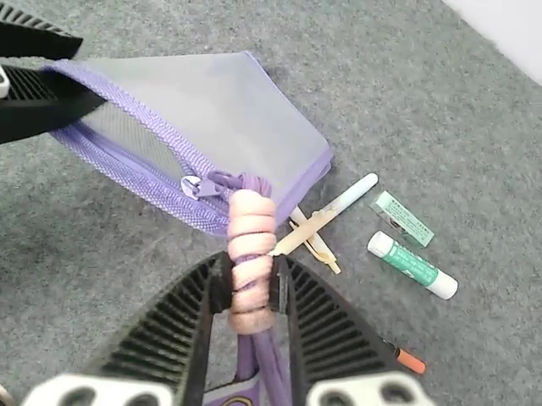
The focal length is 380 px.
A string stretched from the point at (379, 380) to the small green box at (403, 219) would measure 11 inches.
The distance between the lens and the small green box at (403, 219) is 13 inches.
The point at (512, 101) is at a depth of 17 inches.
